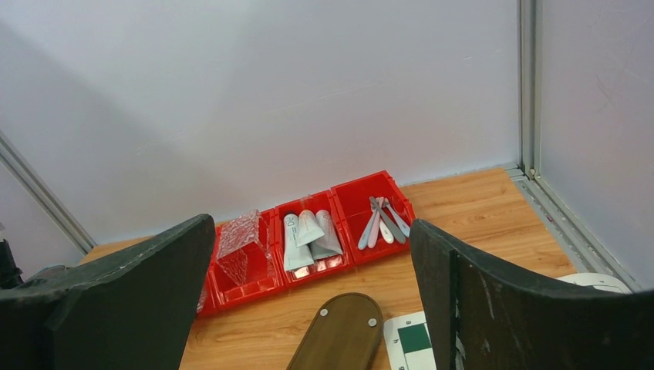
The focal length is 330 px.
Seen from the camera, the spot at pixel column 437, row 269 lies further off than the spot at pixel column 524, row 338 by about 5 cm.
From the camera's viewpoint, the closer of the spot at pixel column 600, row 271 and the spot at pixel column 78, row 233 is the spot at pixel column 600, row 271.
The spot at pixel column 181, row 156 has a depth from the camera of 80 cm.
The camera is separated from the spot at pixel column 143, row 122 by 77 cm.
